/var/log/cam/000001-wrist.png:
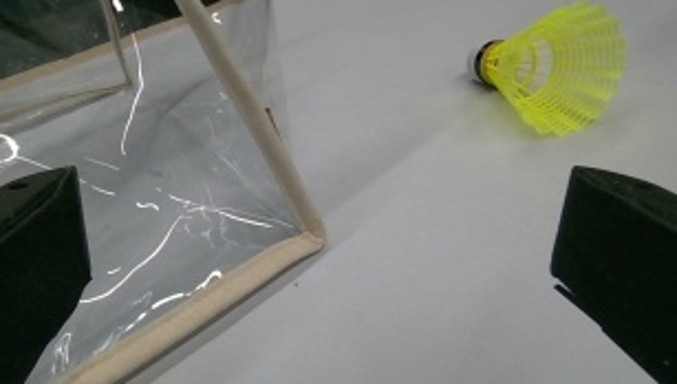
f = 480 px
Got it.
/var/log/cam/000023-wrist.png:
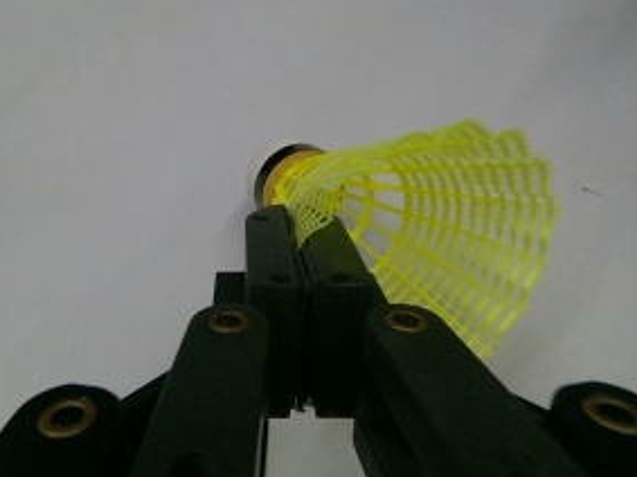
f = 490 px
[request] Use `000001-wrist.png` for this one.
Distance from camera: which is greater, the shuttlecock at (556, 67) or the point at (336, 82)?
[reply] point at (336, 82)
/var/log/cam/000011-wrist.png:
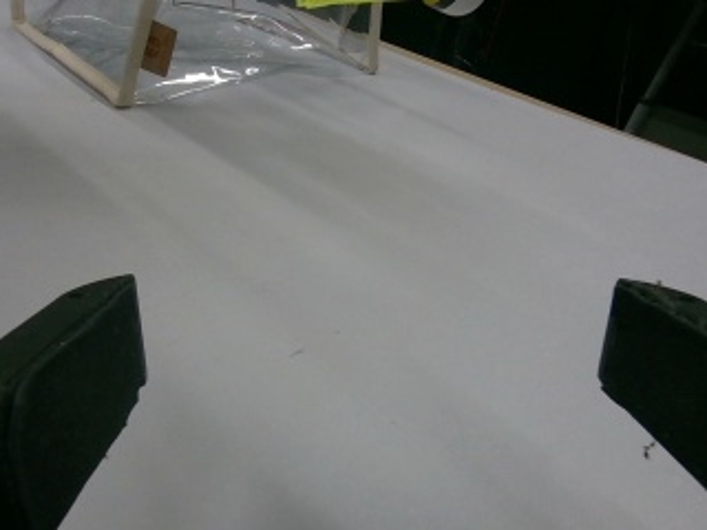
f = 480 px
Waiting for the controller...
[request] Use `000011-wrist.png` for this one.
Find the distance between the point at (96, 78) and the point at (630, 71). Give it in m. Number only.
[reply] 1.779
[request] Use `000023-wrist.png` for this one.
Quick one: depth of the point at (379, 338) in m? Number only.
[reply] 0.072
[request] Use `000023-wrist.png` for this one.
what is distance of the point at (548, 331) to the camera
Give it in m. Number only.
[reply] 0.141
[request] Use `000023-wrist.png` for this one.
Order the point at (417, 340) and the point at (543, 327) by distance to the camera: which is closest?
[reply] point at (417, 340)
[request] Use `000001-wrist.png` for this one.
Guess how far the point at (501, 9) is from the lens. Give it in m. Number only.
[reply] 0.427
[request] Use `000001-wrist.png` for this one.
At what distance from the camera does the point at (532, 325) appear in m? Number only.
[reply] 0.172
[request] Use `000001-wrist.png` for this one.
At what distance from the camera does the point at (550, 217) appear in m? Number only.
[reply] 0.215
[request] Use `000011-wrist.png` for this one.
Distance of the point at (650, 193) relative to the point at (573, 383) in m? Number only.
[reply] 0.217
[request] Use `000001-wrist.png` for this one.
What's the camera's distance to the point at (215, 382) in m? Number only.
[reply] 0.157
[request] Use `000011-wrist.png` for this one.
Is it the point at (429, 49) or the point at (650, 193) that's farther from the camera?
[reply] point at (429, 49)
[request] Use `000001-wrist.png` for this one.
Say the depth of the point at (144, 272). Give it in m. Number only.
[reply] 0.195
